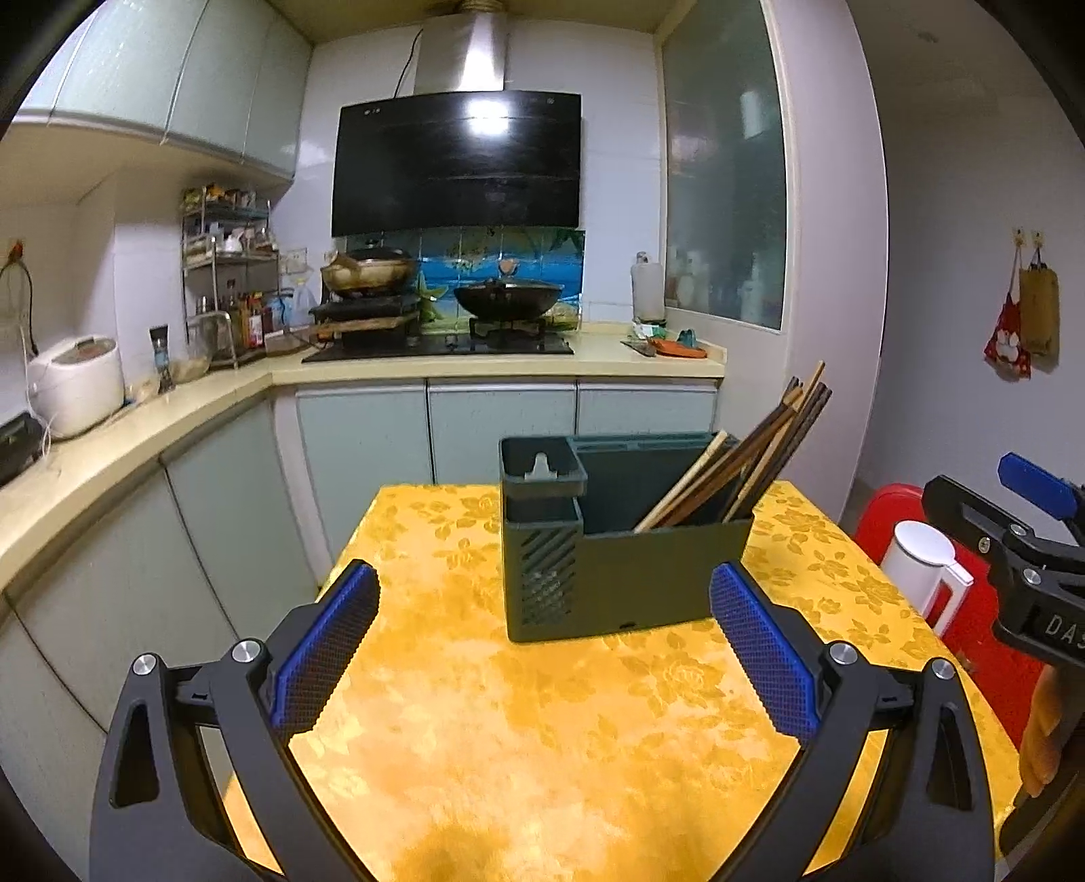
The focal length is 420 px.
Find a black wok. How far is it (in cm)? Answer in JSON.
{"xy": [495, 298], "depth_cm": 104.7}
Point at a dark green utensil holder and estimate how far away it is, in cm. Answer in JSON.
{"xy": [582, 574], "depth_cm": 31.2}
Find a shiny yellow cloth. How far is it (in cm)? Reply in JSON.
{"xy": [465, 754], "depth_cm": 23.2}
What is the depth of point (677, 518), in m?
0.30
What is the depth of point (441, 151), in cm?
109.1
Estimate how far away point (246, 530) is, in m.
0.81
